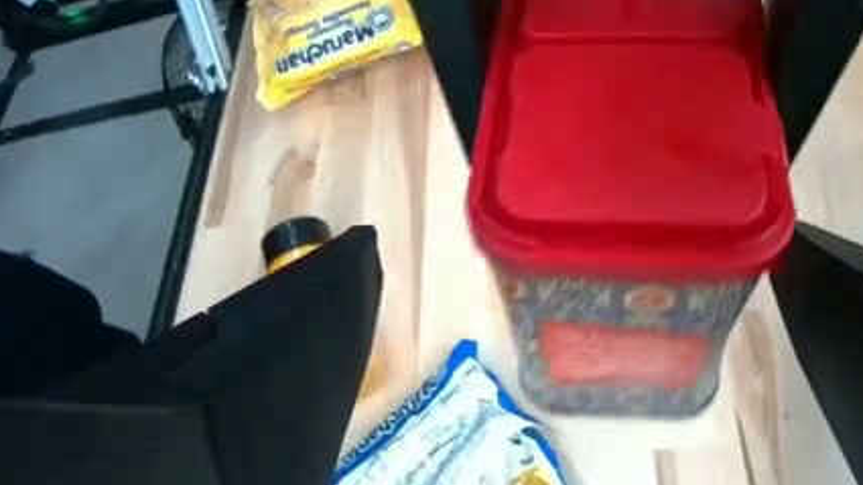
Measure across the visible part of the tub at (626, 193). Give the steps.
Real size ≈ 4.5 cm
Opposite edges: (470, 177), (788, 177)
Size in the image = 788 − 470 = 318 px
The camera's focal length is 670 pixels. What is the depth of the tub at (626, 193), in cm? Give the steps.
Distance = focal length × real size ÷ size in the image = 670 × 4.5 ÷ 318 = 9.5 cm
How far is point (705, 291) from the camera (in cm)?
9.4
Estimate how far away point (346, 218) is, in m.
0.46
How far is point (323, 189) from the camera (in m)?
0.47
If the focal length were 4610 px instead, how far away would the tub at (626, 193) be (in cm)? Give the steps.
Distance = focal length × real size ÷ size in the image = 4610 × 4.5 ÷ 318 = 65.2 cm
